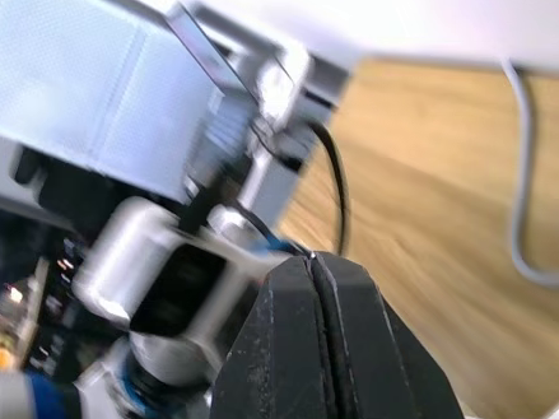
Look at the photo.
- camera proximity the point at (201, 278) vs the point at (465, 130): the point at (201, 278)
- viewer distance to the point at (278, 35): 88.3 centimeters
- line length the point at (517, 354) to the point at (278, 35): 70.4 centimeters
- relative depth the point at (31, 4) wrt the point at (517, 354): 78.8 centimeters
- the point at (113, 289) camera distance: 17.9 centimeters
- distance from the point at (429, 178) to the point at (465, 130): 5.5 centimeters
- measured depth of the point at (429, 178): 47.7 centimeters
